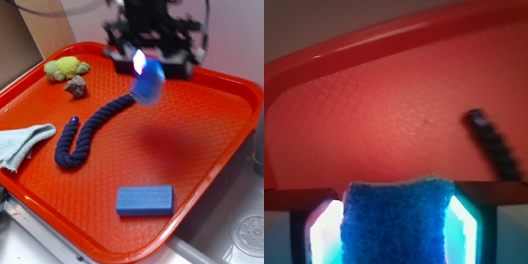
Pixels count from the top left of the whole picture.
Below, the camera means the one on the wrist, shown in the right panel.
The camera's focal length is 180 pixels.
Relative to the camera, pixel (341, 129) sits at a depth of 0.162 m.
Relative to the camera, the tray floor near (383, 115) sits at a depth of 0.165 m.
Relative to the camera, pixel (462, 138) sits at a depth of 0.169 m.
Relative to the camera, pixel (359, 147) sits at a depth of 0.163 m.
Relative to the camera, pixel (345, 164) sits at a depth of 0.161 m.
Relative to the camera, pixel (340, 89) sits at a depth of 0.164 m.
